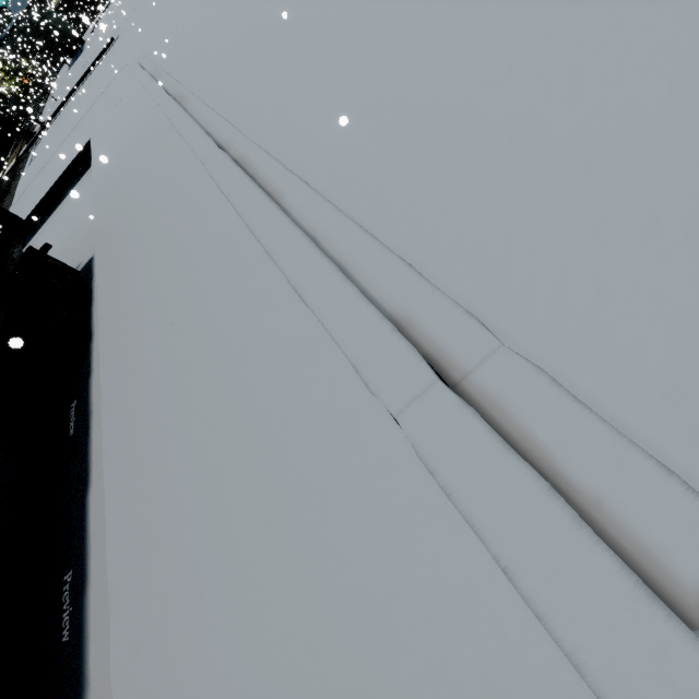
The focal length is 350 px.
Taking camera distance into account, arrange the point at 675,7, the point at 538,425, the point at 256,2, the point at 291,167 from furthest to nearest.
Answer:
the point at 256,2, the point at 291,167, the point at 675,7, the point at 538,425

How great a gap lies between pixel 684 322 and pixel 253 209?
3548mm

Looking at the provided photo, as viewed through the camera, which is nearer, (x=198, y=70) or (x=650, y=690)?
(x=650, y=690)

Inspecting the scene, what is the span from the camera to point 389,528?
5.68 feet

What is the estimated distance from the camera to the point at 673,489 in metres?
1.40

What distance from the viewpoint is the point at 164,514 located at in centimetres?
259

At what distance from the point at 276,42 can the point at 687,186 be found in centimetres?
726

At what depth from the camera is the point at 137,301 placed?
14.4 ft

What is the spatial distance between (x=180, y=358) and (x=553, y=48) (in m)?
4.11

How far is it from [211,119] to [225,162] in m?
2.58

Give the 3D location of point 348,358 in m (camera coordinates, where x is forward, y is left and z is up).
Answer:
(2.27, 0.00, -0.06)

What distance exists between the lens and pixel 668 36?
7.50 ft

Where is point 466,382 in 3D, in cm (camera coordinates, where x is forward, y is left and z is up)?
(200, -67, -19)

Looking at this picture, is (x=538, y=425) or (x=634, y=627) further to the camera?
(x=538, y=425)

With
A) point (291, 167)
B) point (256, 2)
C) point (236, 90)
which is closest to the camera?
point (291, 167)

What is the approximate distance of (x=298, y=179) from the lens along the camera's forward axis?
3.87 metres

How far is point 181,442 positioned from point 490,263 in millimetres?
2692

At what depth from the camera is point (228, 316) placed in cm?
320

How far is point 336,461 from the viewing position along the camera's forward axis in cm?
203

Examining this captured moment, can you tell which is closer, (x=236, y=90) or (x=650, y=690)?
(x=650, y=690)

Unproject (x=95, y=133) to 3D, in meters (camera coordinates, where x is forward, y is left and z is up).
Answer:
(11.46, 8.33, 7.07)

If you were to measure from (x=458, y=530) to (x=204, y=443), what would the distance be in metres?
1.94

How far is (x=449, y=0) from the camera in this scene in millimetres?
3857
